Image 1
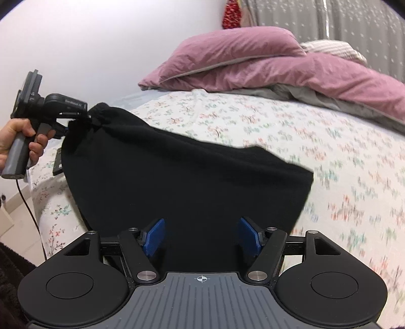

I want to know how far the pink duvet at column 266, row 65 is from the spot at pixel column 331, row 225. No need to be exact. Approximately 59 cm.
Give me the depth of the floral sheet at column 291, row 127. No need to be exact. 41 cm.
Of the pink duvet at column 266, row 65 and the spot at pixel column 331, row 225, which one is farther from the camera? The pink duvet at column 266, row 65 is deeper.
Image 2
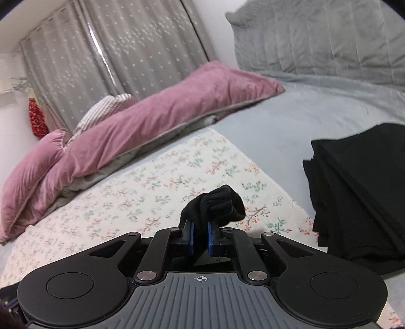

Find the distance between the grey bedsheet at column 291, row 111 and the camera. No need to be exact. It's about 52 cm away.
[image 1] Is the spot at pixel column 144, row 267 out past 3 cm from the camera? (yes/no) yes
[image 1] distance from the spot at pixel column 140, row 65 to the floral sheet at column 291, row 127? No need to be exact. roughly 134 cm
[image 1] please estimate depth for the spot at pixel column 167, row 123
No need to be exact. Depth: 47 cm.
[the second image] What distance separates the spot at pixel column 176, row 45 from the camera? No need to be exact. The depth is 178 cm.
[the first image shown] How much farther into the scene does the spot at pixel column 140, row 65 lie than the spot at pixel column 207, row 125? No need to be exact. The spot at pixel column 140, row 65 is farther by 82 cm.
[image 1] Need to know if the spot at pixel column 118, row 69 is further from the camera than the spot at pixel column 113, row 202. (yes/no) yes
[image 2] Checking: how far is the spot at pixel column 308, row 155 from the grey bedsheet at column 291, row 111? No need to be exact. Approximately 25 cm.
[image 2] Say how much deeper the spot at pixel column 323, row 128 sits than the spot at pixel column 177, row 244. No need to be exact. About 30 cm further away.
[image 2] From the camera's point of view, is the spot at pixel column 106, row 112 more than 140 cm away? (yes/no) no
